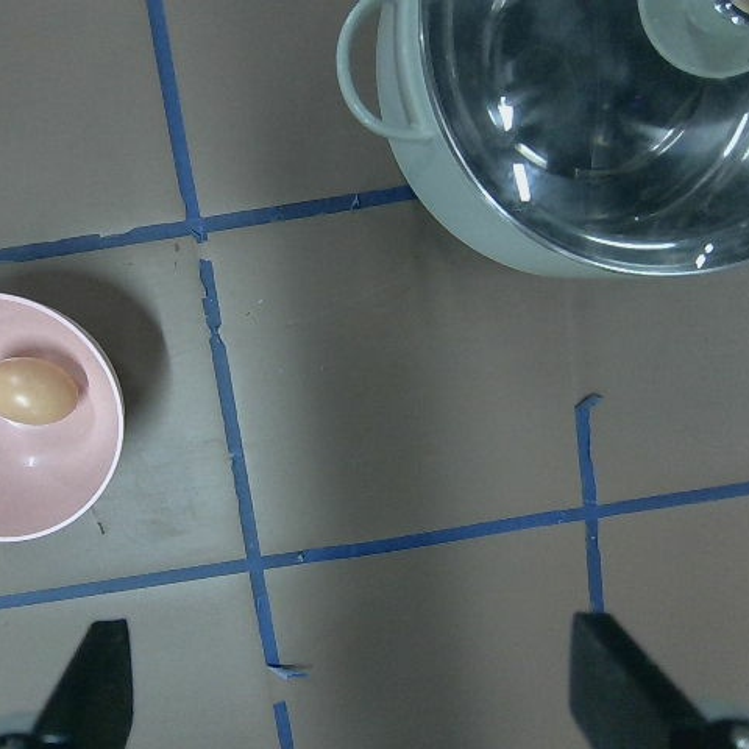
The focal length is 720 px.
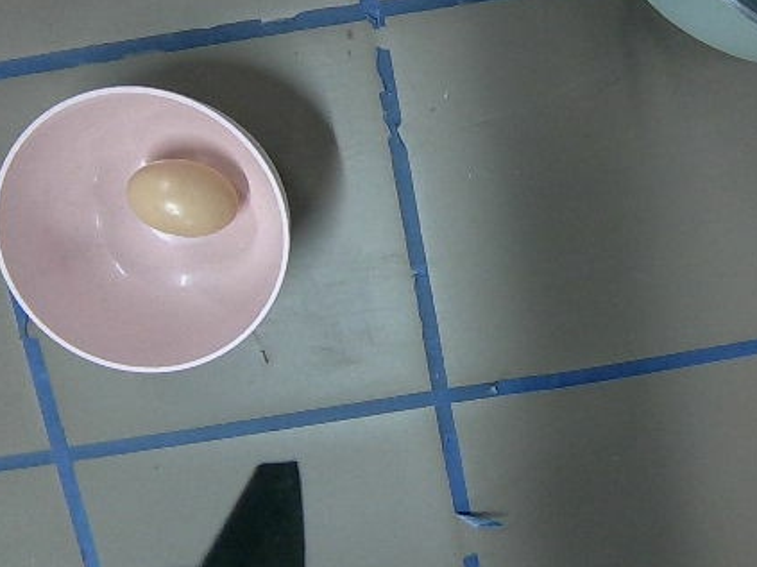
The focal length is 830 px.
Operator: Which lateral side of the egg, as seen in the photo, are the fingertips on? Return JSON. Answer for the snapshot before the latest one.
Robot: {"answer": "right"}
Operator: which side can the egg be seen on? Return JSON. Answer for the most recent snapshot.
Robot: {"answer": "left"}
